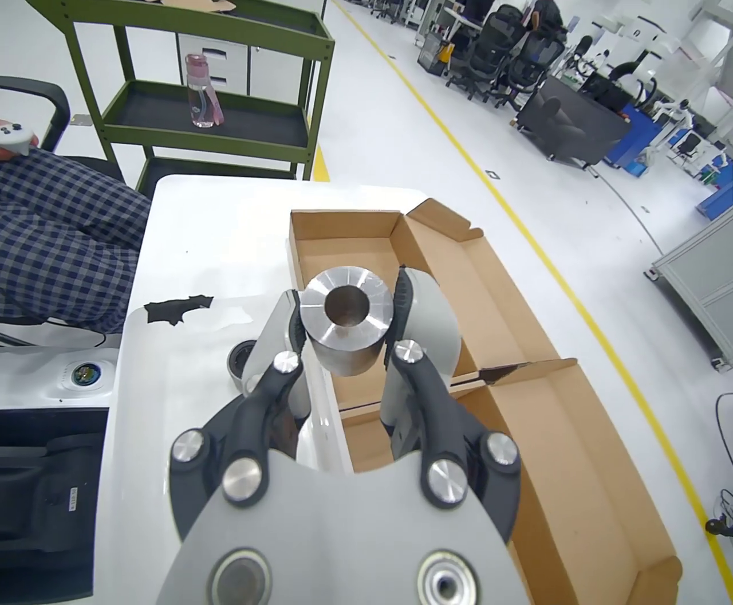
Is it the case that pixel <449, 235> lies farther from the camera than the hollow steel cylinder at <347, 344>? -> Yes.
